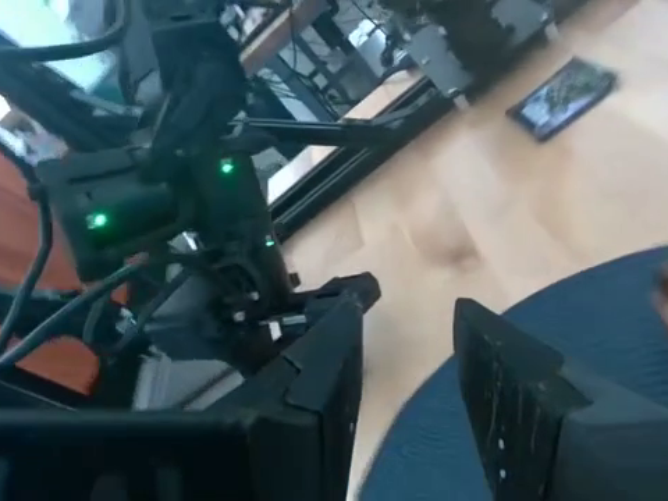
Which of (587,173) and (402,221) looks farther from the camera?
(402,221)

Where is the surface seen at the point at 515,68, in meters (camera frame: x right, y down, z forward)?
(0.187, -0.187, 0.448)

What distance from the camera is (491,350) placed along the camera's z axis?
7.8 cm

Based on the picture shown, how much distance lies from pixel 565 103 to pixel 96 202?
35.3cm

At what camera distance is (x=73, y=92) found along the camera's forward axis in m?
0.382

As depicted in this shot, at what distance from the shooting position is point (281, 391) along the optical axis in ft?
0.211

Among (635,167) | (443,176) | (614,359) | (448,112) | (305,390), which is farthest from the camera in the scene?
(448,112)

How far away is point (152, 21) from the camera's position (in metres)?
0.274

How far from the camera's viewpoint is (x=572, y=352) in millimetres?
242

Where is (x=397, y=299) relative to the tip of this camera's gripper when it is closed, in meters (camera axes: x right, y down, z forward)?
(0.034, 0.022, 0.261)

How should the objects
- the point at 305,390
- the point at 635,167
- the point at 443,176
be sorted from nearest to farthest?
1. the point at 305,390
2. the point at 635,167
3. the point at 443,176

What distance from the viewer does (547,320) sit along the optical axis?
26.4cm

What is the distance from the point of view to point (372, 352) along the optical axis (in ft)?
1.161

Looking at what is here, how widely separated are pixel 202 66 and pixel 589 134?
0.280 metres

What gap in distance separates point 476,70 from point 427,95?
5.9cm

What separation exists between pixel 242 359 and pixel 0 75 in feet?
0.926

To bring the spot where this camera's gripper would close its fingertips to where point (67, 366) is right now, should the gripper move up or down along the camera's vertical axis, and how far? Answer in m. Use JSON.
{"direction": "down", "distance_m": 0.535}

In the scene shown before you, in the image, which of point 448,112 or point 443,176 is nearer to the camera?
point 443,176

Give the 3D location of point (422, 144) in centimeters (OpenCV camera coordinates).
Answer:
(9.7, -11.6, 48.7)

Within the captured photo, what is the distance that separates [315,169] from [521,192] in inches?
12.01

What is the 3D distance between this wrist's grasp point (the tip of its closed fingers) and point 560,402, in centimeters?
5.0

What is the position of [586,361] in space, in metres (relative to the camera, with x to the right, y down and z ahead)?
(0.138, 0.060, 0.234)

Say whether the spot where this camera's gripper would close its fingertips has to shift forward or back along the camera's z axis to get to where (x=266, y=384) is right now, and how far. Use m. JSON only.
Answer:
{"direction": "back", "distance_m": 0.041}

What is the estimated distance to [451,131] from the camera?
1.510 feet

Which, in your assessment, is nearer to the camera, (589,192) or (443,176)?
(589,192)

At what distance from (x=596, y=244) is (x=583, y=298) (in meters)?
0.040

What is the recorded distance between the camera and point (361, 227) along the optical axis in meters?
0.473
